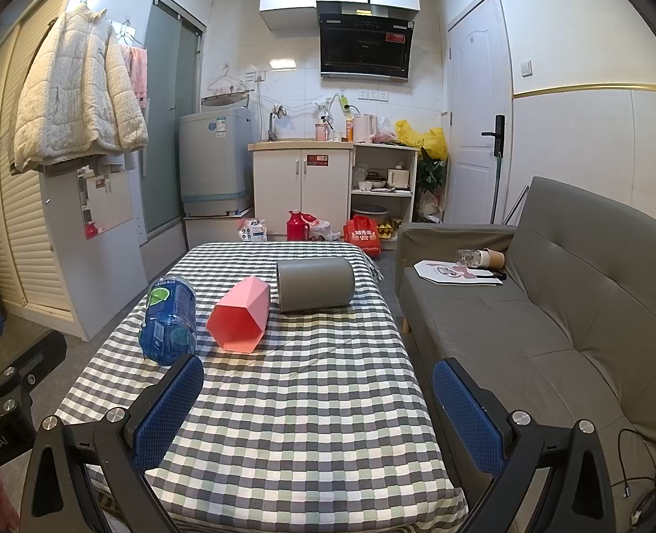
> nearer the camera? the spot at (x=379, y=196) or the spot at (x=409, y=393)
spot at (x=409, y=393)
> nearer the camera? the spot at (x=105, y=294) or the spot at (x=337, y=123)
spot at (x=105, y=294)
> nearer the camera? the spot at (x=372, y=506) or the spot at (x=429, y=228)
spot at (x=372, y=506)
> What depth would a depth sensor at the camera report for the spot at (x=503, y=96), in inches? Number only.
43.6
> Estimate the real-world distance between the spot at (x=379, y=196) and the spot at (x=337, y=123). I need it in inches. Number only.
28.9
> I'm wondering how far the spot at (x=503, y=96) is from the spot at (x=105, y=294). I need it in inches. Number only.
95.5
